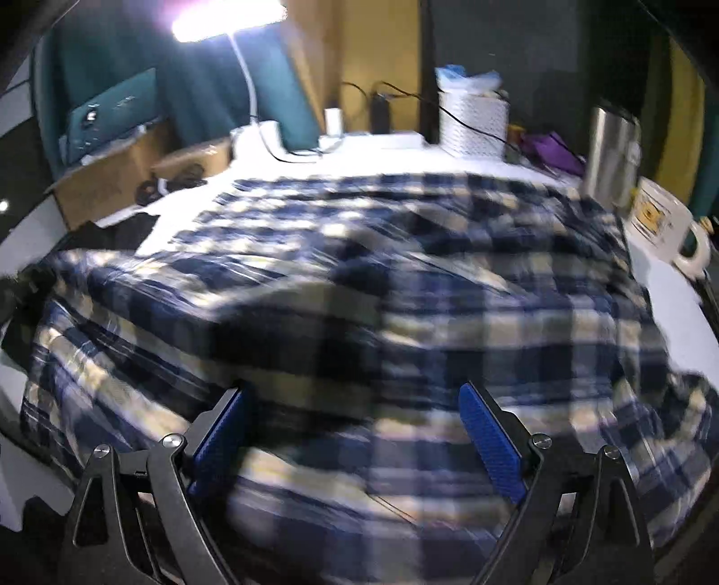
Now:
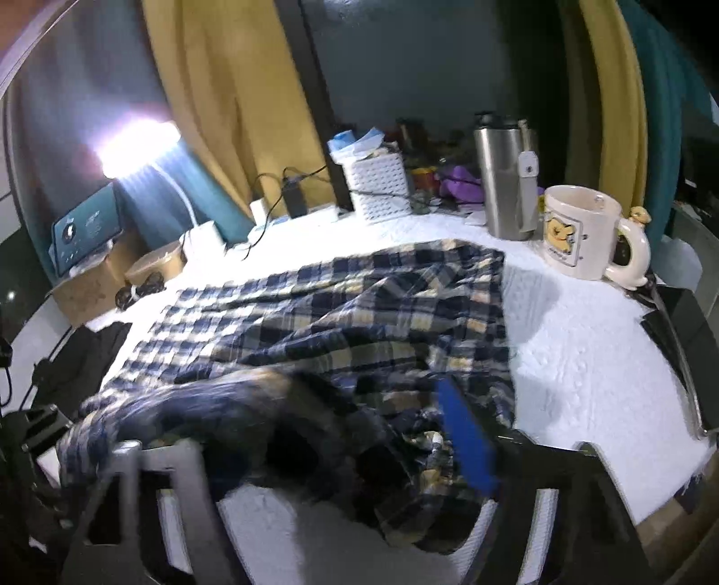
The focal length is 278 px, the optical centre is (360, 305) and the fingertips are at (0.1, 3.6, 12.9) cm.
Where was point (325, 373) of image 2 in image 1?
[526, 275]
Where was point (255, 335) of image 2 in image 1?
[404, 223]
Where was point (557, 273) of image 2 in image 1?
[641, 246]
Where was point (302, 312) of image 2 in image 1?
[457, 211]
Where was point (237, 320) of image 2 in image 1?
[352, 210]
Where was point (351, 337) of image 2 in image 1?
[558, 242]
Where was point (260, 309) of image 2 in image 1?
[381, 203]
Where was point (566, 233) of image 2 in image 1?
[657, 217]
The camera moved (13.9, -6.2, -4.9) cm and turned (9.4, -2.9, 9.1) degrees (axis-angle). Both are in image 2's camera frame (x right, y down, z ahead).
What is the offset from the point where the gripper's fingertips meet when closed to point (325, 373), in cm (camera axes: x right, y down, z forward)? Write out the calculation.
In image 1: (526, 275)
Lens distortion: too large to triangulate
Depth ~ 20.0 cm
Right of the camera = (x - centre x) * depth / focal length = (325 - 360) * 20.0 / 278 = -2.5 cm
Down from the camera = (y - centre y) * depth / focal length = (373 - 305) * 20.0 / 278 = 4.9 cm
From the fingertips = (right, down, depth) - fingertips = (-2.5, 4.9, 20.0) - (0.1, 3.6, 12.9) = (-2.6, 1.3, 7.1) cm
If I closed now, would that point be between the fingertips? no
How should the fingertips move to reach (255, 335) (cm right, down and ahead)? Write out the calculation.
In image 1: (404, 223)
Lens distortion: small
Corrected for the turn = (404, 223) rotated by (-9.4, 2.9, -9.1) degrees = (407, 263)
Disparity in x = 407 - 255 = 152 px
Pixels from centre = 407 - 360 = 47 px
Depth = (focal length * move right - pixels from centre * move ahead) / disparity = (278 * 13.9 - 47 * (-4.9)) / 152 = (3864.2 - (-230.3)) / 152 = 4094.5 / 152 = 26.9 cm
Right of the camera ~ -10.8 cm
Down from the camera ~ 3.1 cm
From the fingertips = (right, down, depth) - fingertips = (-10.8, 3.1, 26.9) - (0.1, 3.6, 12.9) = (-10.9, -0.5, 14.0) cm
If I closed now, would that point be between the fingertips? no
